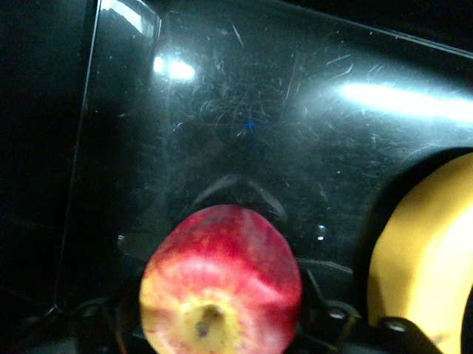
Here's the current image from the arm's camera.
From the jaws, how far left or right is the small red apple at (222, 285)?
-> Right 0.4 cm.
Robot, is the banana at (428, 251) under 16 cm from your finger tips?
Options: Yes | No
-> Yes
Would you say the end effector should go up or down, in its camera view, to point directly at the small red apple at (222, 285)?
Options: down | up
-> up
